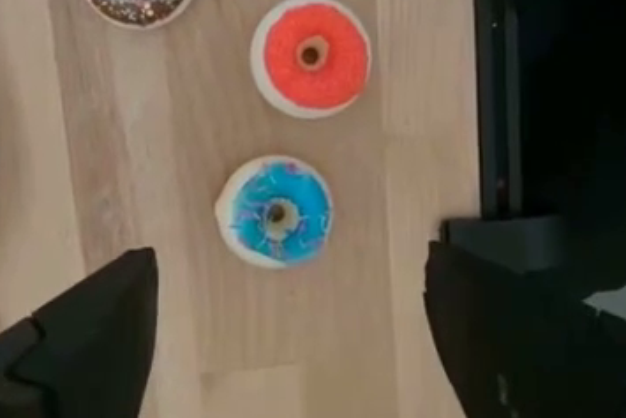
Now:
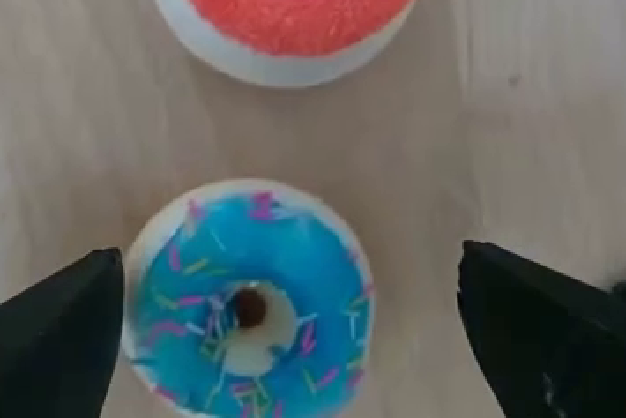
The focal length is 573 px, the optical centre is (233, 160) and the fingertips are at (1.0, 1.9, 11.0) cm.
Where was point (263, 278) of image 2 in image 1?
[287, 198]
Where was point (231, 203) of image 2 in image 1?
[279, 166]
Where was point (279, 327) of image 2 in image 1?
[290, 221]
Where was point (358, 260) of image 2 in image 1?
[328, 196]
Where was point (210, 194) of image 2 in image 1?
[268, 161]
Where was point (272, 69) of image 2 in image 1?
[303, 112]
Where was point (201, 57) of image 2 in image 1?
[272, 103]
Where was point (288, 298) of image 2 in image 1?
[296, 208]
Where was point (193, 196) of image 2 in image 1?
[261, 161]
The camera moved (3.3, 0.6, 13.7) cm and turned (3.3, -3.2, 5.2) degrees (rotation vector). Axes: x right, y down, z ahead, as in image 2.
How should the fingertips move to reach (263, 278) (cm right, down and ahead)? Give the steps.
In image 1: (287, 198)
Lens distortion: small
Without the rotation = (287, 198) rotated by (-3.3, 3.2, -5.2) degrees = (325, 225)
Disparity in x = 325 - 263 = 62 px
Pixels from centre = 325 - 233 = 92 px
Depth = (focal length * move right - pixels from centre * move ahead) / disparity = (573 * 3.3 - 92 * 13.7) / 62 = (1890.9 - 1260.4) / 62 = 630.5 / 62 = 10.2 cm
Right of the camera = (x - centre x) * depth / focal length = (263 - 233) * 10.2 / 573 = 0.5 cm
Down from the camera = (y - centre y) * depth / focal length = (278 - 160) * 10.2 / 573 = 2.1 cm
Offset = (right, down, depth) - fingertips = (0.5, 2.1, 10.2) - (1.0, 1.9, 11.0) = (-0.5, 0.2, -0.8) cm
Between the fingers? yes
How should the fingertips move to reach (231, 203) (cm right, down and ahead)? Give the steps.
In image 1: (279, 166)
Lens distortion: small
Without the rotation = (279, 166) rotated by (-3.3, 3.2, -5.2) degrees = (313, 193)
Disparity in x = 313 - 231 = 82 px
Pixels from centre = 313 - 233 = 80 px
Depth = (focal length * move right - pixels from centre * move ahead) / disparity = (573 * 3.3 - 80 * 13.7) / 82 = (1890.9 - 1096) / 82 = 794.9 / 82 = 9.7 cm
Right of the camera = (x - centre x) * depth / focal length = (231 - 233) * 9.7 / 573 = 0.0 cm
Down from the camera = (y - centre y) * depth / focal length = (203 - 160) * 9.7 / 573 = 0.7 cm
Offset = (right, down, depth) - fingertips = (0.0, 0.7, 9.7) - (1.0, 1.9, 11.0) = (-1.0, -1.2, -1.3) cm
Between the fingers? maybe
